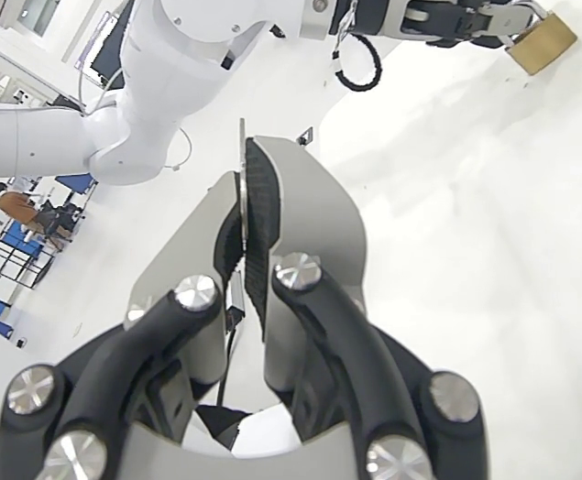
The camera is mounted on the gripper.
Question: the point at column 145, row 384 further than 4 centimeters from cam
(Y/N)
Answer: Y

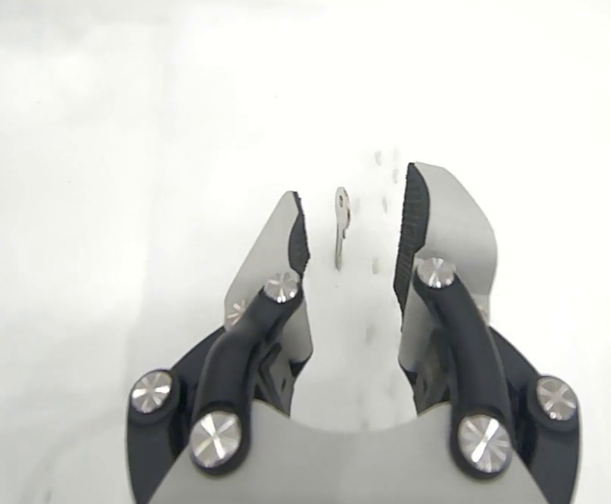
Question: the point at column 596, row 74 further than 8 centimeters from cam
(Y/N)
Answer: Y

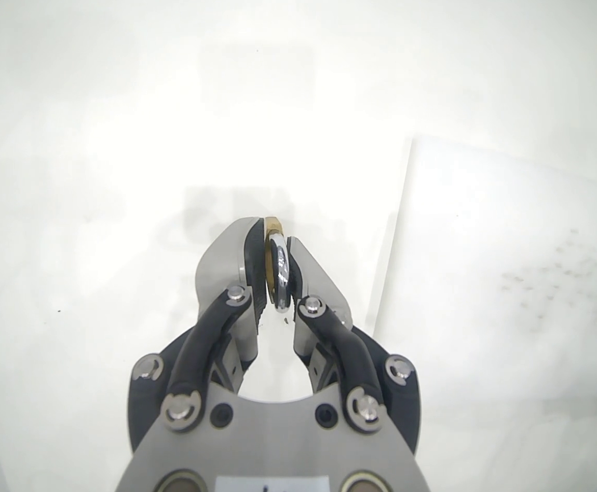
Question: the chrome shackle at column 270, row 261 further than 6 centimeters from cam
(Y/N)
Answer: Y

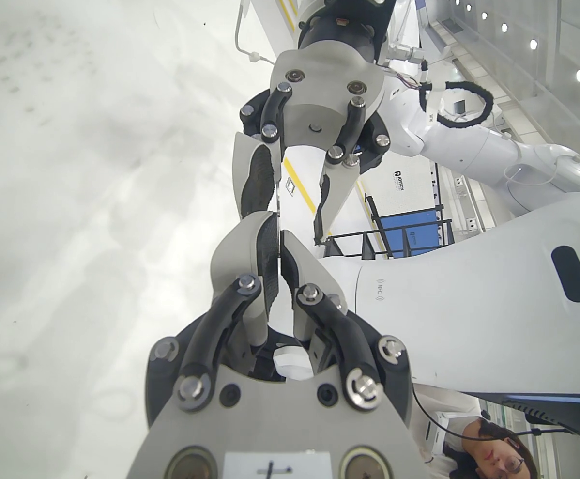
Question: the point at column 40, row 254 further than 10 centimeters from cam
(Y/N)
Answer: Y

